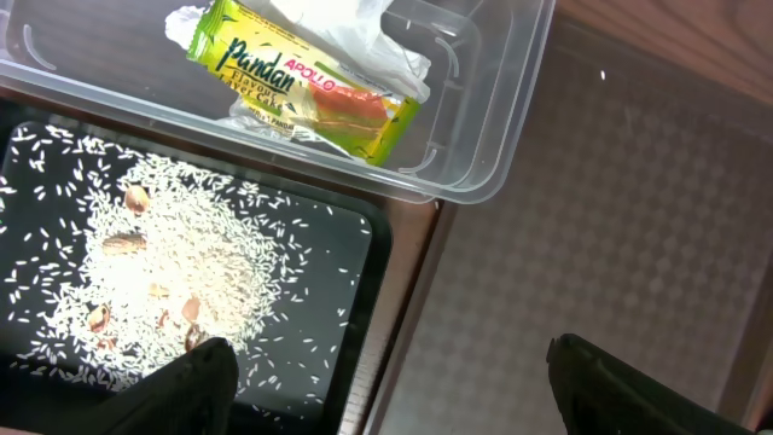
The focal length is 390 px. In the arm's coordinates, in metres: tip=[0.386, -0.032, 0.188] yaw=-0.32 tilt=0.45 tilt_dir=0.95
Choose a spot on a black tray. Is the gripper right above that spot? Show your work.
Black tray: pixel (348, 256)
Going straight down, the gripper lands at: (350, 257)
Error right in the image ≈ -0.002 m
Error up in the image ≈ 0.000 m
Image right, in the arm's axes = (cos(yaw), sin(yaw)) = (cos(-0.32), sin(-0.32)) = (0.949, -0.315)
Image up, in the arm's axes = (-sin(yaw), cos(yaw)) = (0.315, 0.949)
Move = error right * image right + error up * image up = -0.002 * (0.949, -0.315) + 0.000 * (0.315, 0.949) = (-0.002, 0.001) m
Target = tip + move = (0.386, -0.032) + (-0.002, 0.001) = (0.384, -0.031) m
Distance to move = sqrt((-0.002)^2 + 0.001^2) = 0.002 m
Lined up (within 0.02 m)? 0.002 < 0.02, so yes
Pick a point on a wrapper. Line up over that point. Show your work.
Wrapper: pixel (303, 85)
Going straight down, the gripper lands at: (350, 257)
Error right in the image ≈ -0.032 m
Error up in the image ≈ 0.113 m
Image right, in the arm's axes = (cos(yaw), sin(yaw)) = (cos(-0.32), sin(-0.32)) = (0.949, -0.315)
Image up, in the arm's axes = (-sin(yaw), cos(yaw)) = (0.315, 0.949)
Move = error right * image right + error up * image up = -0.032 * (0.949, -0.315) + 0.113 * (0.315, 0.949) = (0.005, 0.117) m
Target = tip + move = (0.386, -0.032) + (0.005, 0.117) = (0.391, 0.085) m
Distance to move = sqrt(0.005^2 + 0.117^2) = 0.117 m
Lined up to begin with (within 0.02 m)? 0.117 >= 0.02, so no
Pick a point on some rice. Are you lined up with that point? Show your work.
Rice: pixel (170, 266)
Going straight down, the gripper lands at: (350, 257)
Error right in the image ≈ -0.126 m
Error up in the image ≈ -0.006 m
Image right, in the arm's axes = (cos(yaw), sin(yaw)) = (cos(-0.32), sin(-0.32)) = (0.949, -0.315)
Image up, in the arm's axes = (-sin(yaw), cos(yaw)) = (0.315, 0.949)
Move = error right * image right + error up * image up = -0.126 * (0.949, -0.315) + (-0.006) * (0.315, 0.949) = (-0.121, 0.034) m
Target = tip + move = (0.386, -0.032) + (-0.121, 0.034) = (0.265, 0.002) m
Distance to move = sqrt((-0.121)^2 + 0.034^2) = 0.126 m
Lined up (within 0.02 m)? 0.126 >= 0.02, so no
